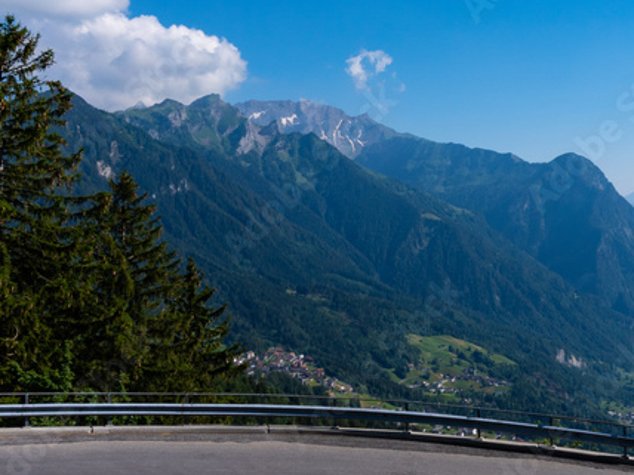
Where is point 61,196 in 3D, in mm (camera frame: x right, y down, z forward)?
(-9581, -1831, 27870)

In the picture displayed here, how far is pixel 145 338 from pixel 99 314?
5.84m

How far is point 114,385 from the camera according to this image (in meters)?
31.3

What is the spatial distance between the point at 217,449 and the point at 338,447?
127 inches

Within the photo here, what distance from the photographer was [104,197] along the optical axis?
3335 centimetres

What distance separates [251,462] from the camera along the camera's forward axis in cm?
1752

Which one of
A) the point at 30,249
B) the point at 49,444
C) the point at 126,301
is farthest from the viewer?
the point at 126,301

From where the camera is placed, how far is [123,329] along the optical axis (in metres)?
30.8

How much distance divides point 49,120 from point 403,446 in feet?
60.3

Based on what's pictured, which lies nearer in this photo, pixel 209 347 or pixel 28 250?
pixel 28 250

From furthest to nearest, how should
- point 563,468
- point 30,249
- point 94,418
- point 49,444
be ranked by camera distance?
point 30,249 > point 94,418 > point 49,444 > point 563,468

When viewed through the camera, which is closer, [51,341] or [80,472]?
[80,472]

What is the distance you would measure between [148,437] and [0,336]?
31.7 feet

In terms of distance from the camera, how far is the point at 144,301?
35.8 meters

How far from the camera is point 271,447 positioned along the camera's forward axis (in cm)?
1903

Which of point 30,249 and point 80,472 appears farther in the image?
point 30,249

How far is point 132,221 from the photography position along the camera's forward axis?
3615cm

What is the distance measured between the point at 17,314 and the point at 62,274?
2.30 meters

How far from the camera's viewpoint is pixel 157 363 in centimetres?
3386

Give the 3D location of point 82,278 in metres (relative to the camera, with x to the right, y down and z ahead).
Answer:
(-9.35, 1.52, 29.98)

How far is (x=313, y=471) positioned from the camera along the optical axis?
16644 mm

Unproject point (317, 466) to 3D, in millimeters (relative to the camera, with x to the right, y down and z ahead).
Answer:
(248, 5618, 17018)

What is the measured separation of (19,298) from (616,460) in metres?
21.5
